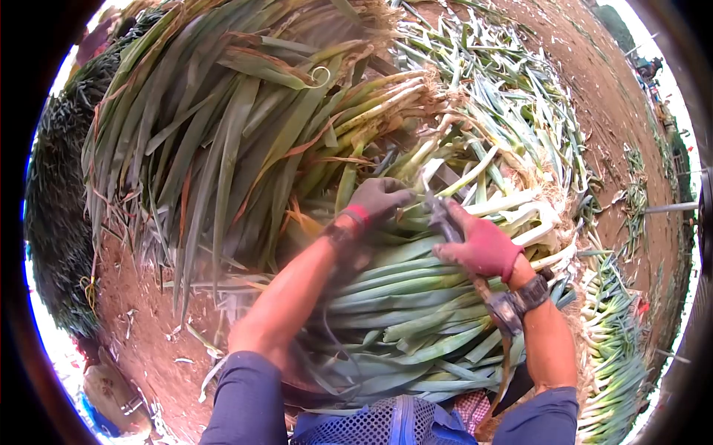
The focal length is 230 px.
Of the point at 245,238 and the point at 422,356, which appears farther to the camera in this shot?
the point at 245,238

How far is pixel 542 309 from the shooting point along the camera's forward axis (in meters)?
0.220

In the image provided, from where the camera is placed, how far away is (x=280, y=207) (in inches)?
14.62

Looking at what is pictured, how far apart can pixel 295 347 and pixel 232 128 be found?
0.343 meters

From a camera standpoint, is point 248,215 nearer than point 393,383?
No

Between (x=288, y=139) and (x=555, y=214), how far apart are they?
0.587 meters

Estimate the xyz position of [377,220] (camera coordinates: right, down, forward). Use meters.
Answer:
(0.009, -0.008, 0.358)

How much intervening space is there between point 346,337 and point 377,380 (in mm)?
96

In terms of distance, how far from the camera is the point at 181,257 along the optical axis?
0.285 m

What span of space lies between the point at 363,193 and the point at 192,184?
0.290m

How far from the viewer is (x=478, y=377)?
314 mm

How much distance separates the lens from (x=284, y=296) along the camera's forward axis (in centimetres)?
25.2

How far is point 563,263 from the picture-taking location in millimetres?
421

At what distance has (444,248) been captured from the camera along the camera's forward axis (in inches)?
12.53

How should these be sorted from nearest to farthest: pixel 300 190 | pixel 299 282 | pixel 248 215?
pixel 299 282 < pixel 248 215 < pixel 300 190

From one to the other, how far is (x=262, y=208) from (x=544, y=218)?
594 millimetres

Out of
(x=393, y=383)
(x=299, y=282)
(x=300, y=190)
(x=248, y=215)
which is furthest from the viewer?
(x=300, y=190)

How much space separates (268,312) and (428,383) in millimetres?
299

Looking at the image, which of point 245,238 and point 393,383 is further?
point 245,238

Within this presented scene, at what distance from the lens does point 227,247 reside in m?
0.361

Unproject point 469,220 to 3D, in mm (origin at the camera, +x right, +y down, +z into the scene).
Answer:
(142, -8, 310)

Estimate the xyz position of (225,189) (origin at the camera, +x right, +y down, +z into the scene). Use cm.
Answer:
(-22.1, -5.4, 29.0)

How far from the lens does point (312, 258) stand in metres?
0.298
